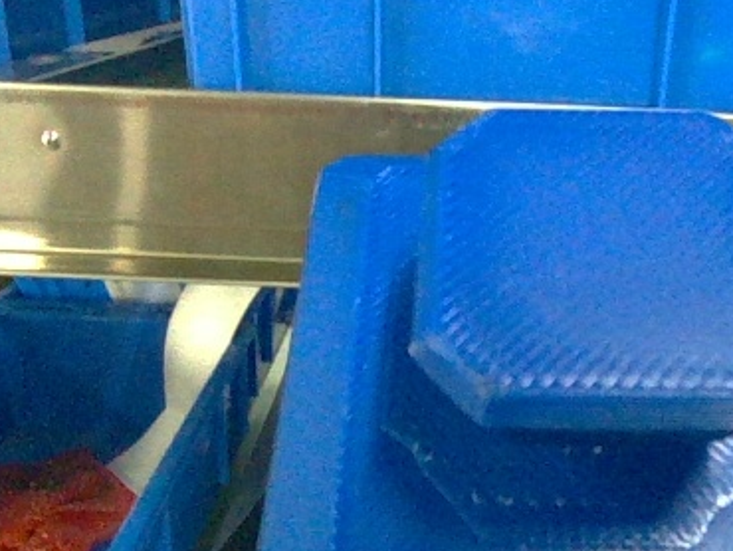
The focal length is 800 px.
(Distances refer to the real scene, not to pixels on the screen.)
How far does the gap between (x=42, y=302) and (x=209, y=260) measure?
2.621ft

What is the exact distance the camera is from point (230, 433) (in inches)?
39.32

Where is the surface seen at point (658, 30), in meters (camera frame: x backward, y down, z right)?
(-0.353, -0.113, 0.134)

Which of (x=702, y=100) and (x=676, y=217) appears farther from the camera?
(x=702, y=100)

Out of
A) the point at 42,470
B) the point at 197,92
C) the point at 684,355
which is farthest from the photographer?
the point at 42,470

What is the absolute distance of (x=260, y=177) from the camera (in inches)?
13.91

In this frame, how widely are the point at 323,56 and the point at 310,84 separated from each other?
0.015 meters

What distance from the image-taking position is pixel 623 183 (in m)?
0.063

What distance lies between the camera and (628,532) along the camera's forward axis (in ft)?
0.193

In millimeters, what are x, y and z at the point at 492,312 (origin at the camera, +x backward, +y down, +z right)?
(-59, 3, 9)

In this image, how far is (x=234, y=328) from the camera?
0.995 meters

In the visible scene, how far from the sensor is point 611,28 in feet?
1.167

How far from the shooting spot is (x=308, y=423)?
0.208ft

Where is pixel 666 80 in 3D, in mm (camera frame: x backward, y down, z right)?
(-358, -91, 139)

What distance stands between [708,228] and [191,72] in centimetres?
36.0

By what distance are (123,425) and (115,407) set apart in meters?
0.026

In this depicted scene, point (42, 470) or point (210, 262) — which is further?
point (42, 470)

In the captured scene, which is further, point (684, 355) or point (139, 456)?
point (139, 456)

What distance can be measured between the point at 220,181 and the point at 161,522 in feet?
1.583

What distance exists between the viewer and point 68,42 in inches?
21.94

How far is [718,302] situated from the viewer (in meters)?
0.058

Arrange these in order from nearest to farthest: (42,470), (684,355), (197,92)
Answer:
1. (684,355)
2. (197,92)
3. (42,470)
